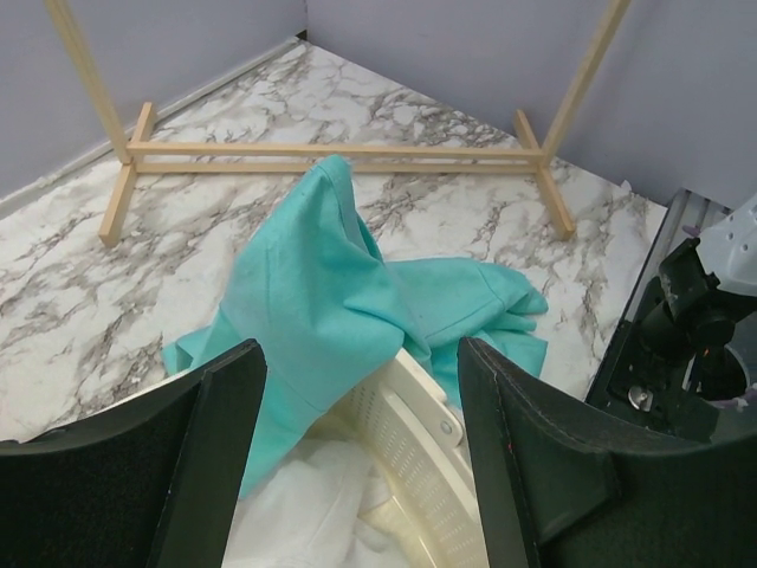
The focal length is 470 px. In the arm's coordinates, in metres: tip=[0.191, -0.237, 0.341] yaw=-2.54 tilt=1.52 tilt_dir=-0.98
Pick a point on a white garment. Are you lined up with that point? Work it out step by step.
White garment: pixel (298, 521)
Spot straight below the gripper: (344, 515)
Offset right in the image ≈ -0.033 m
Offset up in the image ≈ -0.008 m
Image right, in the arm's axes = (cos(yaw), sin(yaw)) = (cos(-2.54), sin(-2.54)) = (-0.824, -0.566)
Image up, in the arm's axes = (-sin(yaw), cos(yaw)) = (0.566, -0.824)
Move = offset right · image right + offset up · image up = -0.033 · (-0.824, -0.566) + (-0.008) · (0.566, -0.824) = (0.023, 0.025) m
Target = tip + move = (0.191, -0.237) + (0.023, 0.025) = (0.214, -0.212) m
Length of the move = √(0.023² + 0.025²) = 0.034 m
Lined up (within 0.02 m)? 0.034 ≥ 0.02, so no
